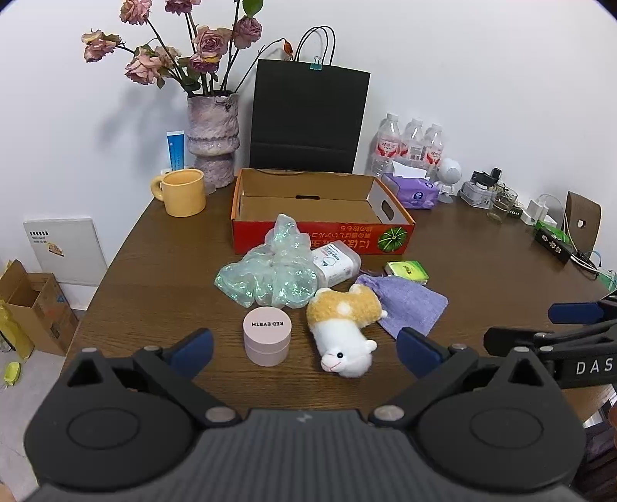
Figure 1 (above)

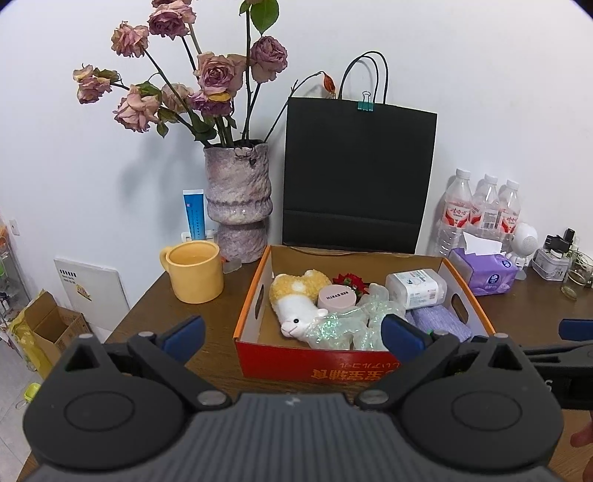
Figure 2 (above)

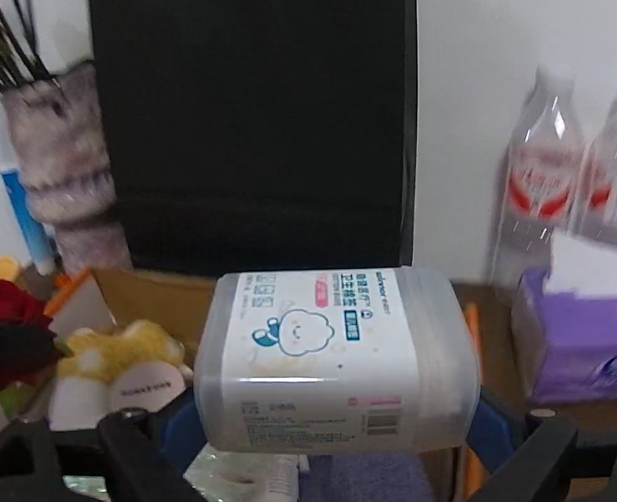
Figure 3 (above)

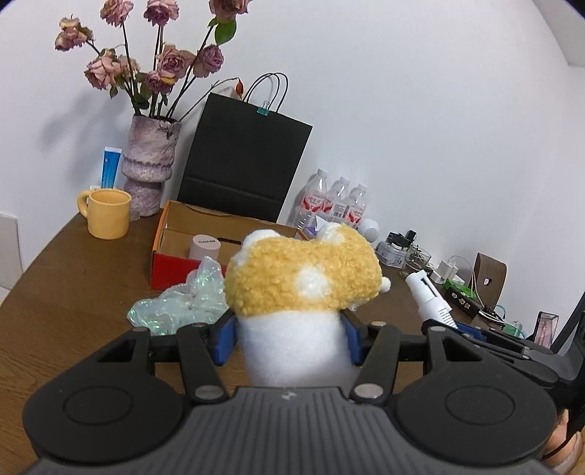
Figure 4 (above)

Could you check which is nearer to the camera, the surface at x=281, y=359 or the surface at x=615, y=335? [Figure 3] Pretty sure it's the surface at x=281, y=359.
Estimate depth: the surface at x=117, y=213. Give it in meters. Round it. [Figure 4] Somewhere near 0.45 m.
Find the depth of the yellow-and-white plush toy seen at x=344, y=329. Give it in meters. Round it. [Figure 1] Somewhere near 0.33 m.
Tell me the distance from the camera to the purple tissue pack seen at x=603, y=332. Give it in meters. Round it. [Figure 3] I'd estimate 0.28 m.
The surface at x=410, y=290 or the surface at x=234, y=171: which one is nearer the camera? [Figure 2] I'd say the surface at x=410, y=290.
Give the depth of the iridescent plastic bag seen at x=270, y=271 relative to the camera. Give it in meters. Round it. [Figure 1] It's 0.38 m away.
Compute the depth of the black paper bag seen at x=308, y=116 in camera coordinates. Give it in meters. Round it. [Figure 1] 0.59 m or so.
